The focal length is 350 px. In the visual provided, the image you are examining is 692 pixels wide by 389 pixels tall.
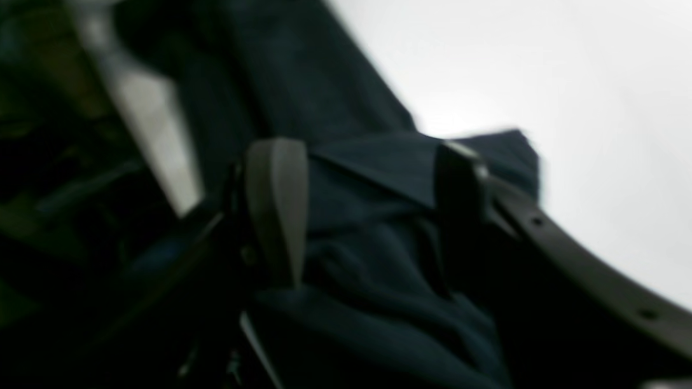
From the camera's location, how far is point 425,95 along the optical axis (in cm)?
28.8

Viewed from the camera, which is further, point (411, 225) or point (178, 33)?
point (178, 33)

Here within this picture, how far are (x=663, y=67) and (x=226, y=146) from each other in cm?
43.5

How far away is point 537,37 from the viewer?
336 millimetres

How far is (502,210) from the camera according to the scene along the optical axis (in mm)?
77

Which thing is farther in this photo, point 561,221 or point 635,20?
point 635,20

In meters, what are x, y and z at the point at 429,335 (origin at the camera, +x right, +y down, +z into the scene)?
(0.045, 0.076, 0.185)

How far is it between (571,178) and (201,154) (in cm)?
28.1

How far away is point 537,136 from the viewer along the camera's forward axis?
0.281m

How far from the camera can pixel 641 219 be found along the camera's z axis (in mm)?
256

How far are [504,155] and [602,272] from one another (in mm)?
231

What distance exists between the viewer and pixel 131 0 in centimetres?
30.3

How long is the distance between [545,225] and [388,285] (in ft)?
0.429

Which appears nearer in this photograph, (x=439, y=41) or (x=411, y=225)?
(x=411, y=225)

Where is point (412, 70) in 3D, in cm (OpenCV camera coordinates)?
(5.8, -10.7, 29.9)

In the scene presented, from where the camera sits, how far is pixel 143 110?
0.845 ft

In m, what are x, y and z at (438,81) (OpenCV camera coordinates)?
(0.081, -0.098, 0.297)

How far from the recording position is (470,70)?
30.6 cm

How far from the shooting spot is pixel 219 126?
0.258 metres

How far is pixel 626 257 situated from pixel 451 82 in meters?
0.192

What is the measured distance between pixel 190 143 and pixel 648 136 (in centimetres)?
38.3
